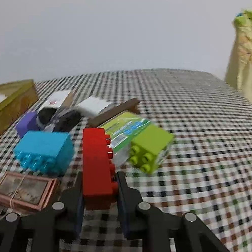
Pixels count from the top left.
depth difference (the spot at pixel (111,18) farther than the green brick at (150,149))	0.232 m
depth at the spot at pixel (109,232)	0.090 m
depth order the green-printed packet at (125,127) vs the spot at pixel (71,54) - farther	the spot at pixel (71,54)
